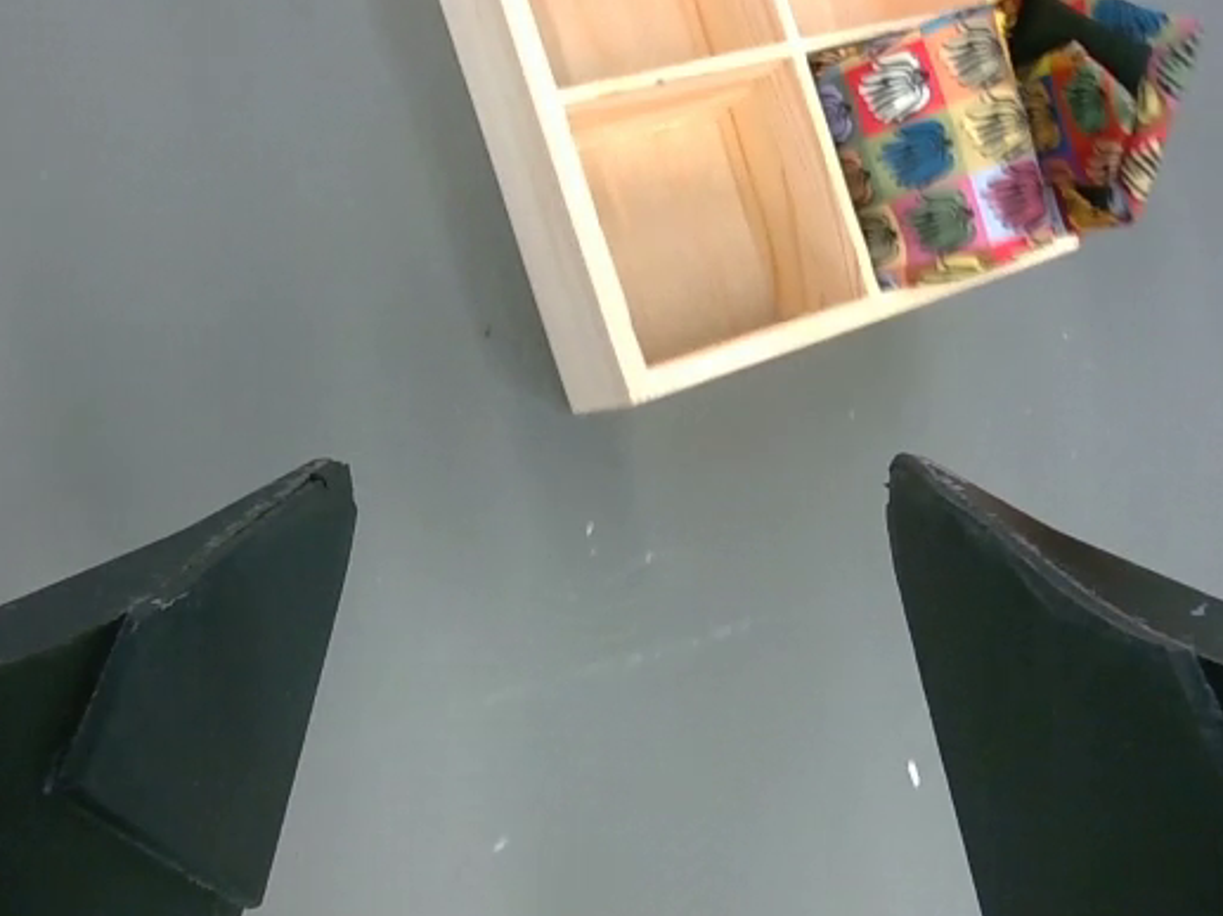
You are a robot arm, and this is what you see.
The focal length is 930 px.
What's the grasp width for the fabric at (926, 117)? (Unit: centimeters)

About 4.8 cm

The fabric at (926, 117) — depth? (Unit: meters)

About 0.240 m

